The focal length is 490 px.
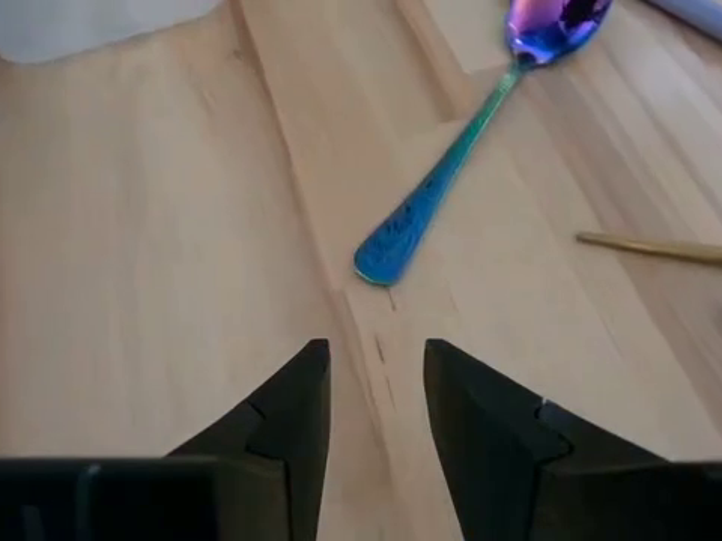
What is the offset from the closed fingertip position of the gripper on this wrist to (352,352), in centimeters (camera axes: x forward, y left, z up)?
(7.1, 0.9, -1.1)

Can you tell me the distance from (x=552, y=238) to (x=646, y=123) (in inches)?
3.16

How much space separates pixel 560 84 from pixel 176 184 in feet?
0.614

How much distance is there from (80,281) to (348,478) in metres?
0.130

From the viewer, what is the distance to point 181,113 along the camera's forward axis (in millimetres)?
229

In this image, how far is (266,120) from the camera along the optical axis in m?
0.227

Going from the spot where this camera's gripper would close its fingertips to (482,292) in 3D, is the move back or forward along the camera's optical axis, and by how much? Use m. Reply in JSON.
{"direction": "forward", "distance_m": 0.082}

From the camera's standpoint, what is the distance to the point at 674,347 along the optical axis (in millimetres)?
184

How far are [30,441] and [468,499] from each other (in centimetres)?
15.8

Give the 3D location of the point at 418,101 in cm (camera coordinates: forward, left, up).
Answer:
(23.4, -2.7, 8.1)

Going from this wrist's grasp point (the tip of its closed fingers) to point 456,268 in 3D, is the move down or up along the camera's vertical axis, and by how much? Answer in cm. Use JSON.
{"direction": "up", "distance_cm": 2.0}

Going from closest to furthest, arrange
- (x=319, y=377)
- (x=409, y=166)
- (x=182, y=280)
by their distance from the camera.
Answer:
(x=319, y=377) < (x=182, y=280) < (x=409, y=166)

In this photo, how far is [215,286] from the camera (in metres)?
0.191

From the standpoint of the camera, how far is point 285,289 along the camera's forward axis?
0.191 metres

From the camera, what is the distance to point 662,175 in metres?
0.217

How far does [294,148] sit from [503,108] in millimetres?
100

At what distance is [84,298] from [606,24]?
283 millimetres

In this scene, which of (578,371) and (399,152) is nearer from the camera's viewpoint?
(578,371)

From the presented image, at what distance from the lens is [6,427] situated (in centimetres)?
16.6

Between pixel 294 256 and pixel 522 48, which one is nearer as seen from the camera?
pixel 294 256

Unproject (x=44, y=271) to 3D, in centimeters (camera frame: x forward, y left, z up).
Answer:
(19.2, 13.0, 0.0)

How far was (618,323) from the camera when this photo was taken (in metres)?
0.187

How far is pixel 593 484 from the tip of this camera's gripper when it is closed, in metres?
0.061

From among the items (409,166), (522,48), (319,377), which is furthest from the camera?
(522,48)

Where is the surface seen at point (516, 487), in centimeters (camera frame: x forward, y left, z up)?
(6.7, -2.1, -3.0)

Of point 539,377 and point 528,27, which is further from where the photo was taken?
point 528,27

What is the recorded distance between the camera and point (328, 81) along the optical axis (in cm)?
23.8
